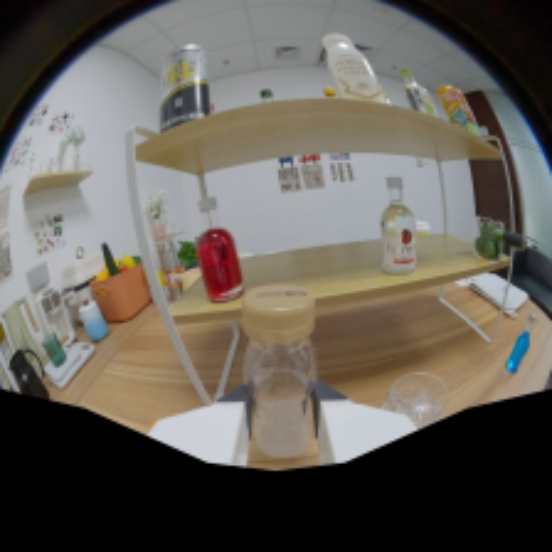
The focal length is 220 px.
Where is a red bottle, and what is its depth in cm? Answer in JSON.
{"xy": [220, 264], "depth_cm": 19.0}
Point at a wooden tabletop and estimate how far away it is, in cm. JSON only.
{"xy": [370, 351], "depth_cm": 31.6}
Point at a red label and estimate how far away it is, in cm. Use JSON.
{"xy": [397, 232], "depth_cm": 17.9}
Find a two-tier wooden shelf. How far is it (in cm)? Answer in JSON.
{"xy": [321, 124], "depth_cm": 16.8}
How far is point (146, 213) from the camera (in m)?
1.230
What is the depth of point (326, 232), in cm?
198.3
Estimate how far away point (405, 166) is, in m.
1.713
